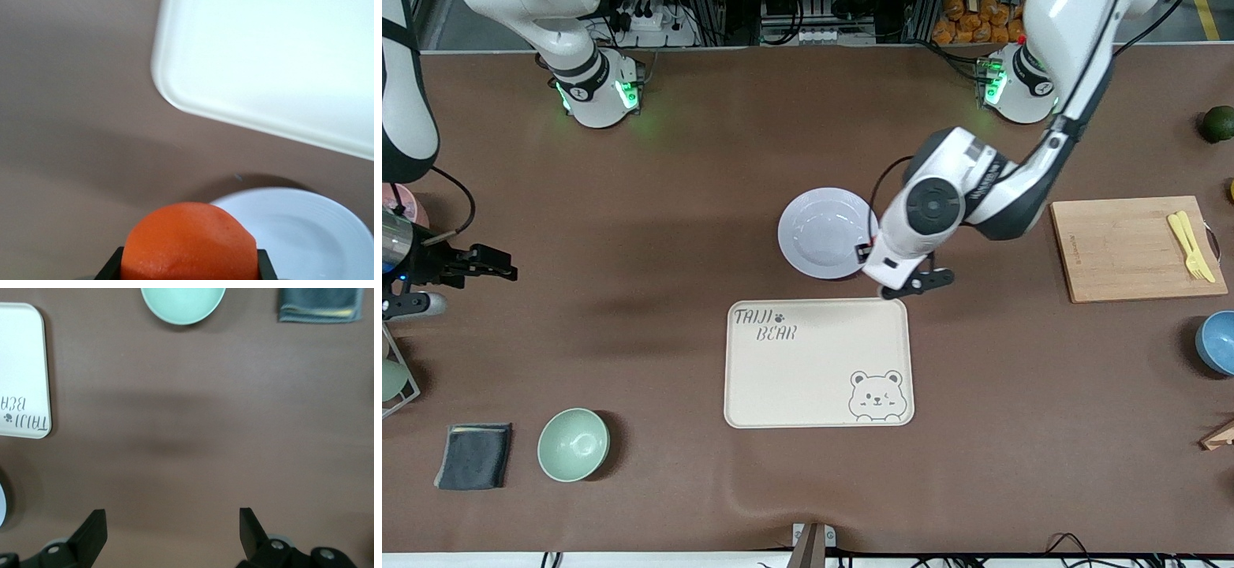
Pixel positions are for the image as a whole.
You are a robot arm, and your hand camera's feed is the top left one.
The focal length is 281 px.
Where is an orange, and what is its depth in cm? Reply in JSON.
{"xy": [189, 265], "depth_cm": 11.9}
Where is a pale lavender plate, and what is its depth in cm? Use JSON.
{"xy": [315, 240], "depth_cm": 29.8}
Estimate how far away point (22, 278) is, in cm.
35.1
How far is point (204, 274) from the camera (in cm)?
11.9
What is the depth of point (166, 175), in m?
0.286
